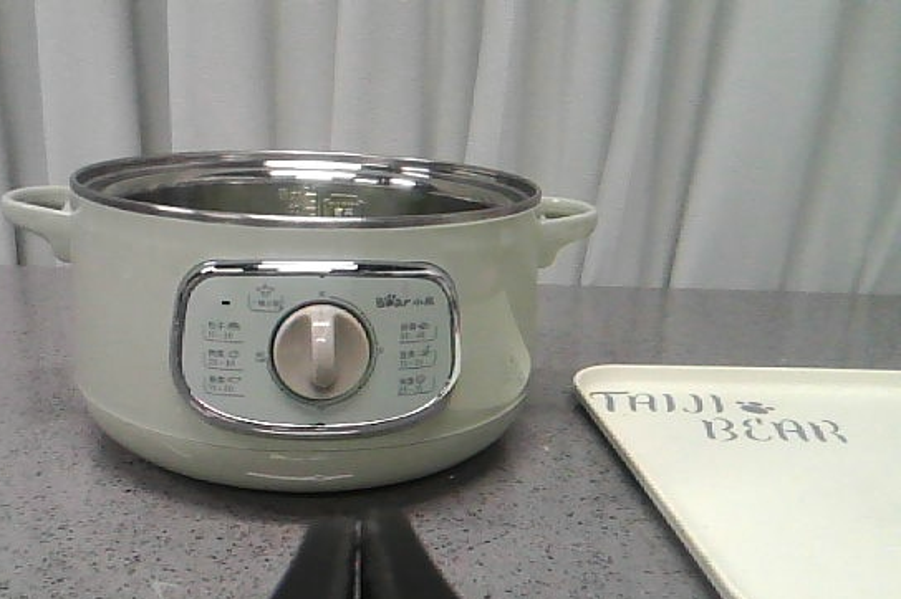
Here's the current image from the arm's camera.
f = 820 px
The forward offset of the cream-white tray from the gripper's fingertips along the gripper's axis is 26 centimeters.
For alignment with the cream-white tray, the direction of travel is right.
